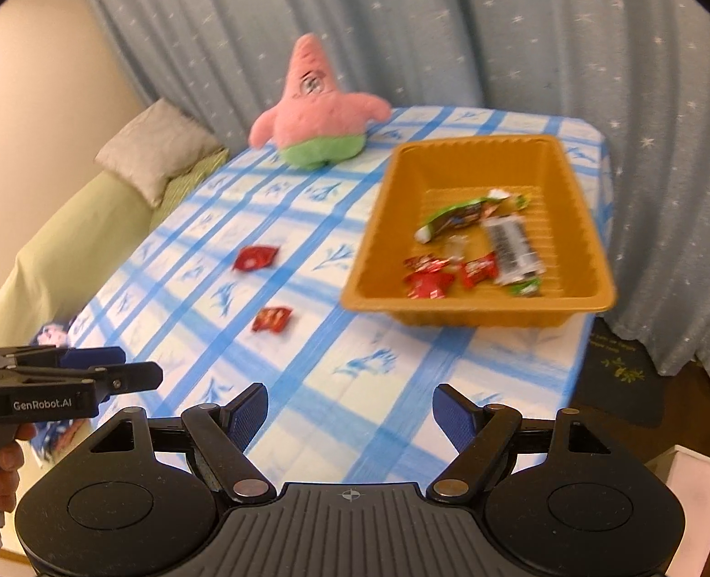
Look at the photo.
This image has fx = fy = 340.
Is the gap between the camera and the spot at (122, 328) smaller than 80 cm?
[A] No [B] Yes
[B]

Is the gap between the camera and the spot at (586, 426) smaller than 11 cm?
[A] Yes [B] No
[A]

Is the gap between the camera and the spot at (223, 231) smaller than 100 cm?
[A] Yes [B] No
[A]

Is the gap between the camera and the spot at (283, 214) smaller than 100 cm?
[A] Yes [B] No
[A]

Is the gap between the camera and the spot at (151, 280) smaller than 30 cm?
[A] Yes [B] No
[B]

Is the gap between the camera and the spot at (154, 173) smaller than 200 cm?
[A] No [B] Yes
[B]

